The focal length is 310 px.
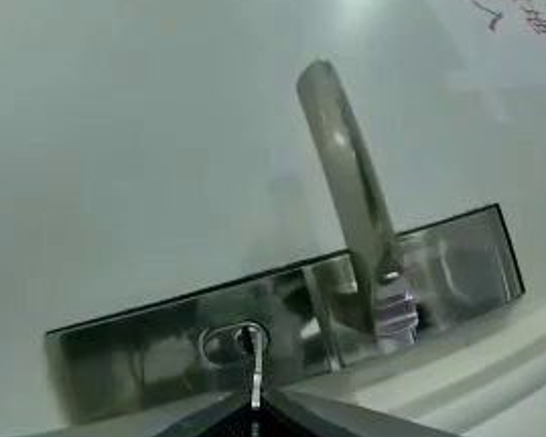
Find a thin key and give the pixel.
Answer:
[254,372]

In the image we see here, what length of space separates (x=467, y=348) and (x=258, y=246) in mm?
152

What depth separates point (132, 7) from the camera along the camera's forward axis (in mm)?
232

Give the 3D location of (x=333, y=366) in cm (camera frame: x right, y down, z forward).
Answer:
(3.7, 8.6, 16.6)

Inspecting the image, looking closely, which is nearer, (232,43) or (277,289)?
(277,289)

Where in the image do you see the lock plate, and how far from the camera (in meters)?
[445, 265], 0.188 meters

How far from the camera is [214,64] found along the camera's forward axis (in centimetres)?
21.8

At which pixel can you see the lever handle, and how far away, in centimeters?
[344,173], 13.9 centimeters

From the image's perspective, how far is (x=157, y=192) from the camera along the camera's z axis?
0.192 meters

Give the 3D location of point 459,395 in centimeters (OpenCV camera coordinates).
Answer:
(11.2, 10.1, 15.1)

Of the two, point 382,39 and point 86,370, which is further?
point 382,39

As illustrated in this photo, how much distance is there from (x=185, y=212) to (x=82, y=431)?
15.8 cm

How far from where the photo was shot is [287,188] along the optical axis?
0.197m

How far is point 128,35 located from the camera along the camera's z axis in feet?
0.734

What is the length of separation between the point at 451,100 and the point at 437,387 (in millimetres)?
209

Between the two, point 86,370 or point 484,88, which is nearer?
point 86,370

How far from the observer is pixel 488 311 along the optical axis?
18.3cm

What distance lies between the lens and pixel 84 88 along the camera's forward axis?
209 mm

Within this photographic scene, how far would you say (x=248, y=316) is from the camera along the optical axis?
0.566 ft

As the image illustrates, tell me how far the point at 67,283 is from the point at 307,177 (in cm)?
17.4
